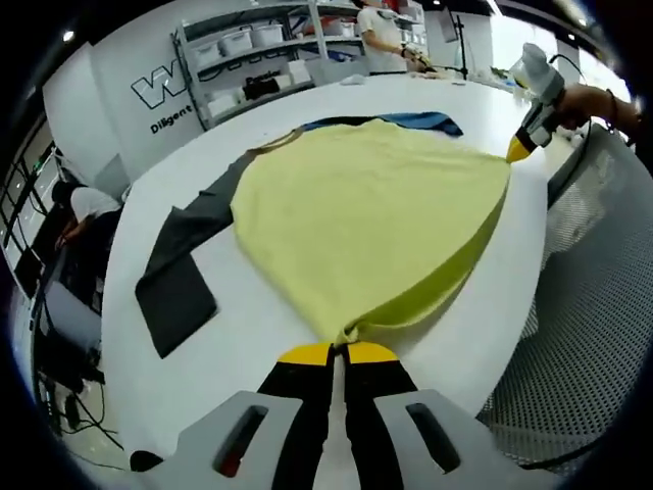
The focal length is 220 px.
Euclidean distance the dark grey sleeve at (179,281) to the yellow long-sleeved garment at (367,214) (centimeters) ... 22.3
the yellow long-sleeved garment at (367,214) camera depth (centimeters) ... 21.8
the blue sleeve at (408,123) or the white table at (245,337) in front ... white table
farther from viewpoint the dark grey sleeve at (179,281) vs the surface at (177,140) ... surface at (177,140)
distance the blue sleeve at (408,123) to the white table at (245,337) (centimeters) ... 46.4
the surface at (220,77) to the surface at (413,250) dist (centimeters) ... 283.2
lens-to-surface at (271,140) distance (centimeters) ... 43.9
the surface at (444,294) z distance from camera (centimeters) ... 14.5
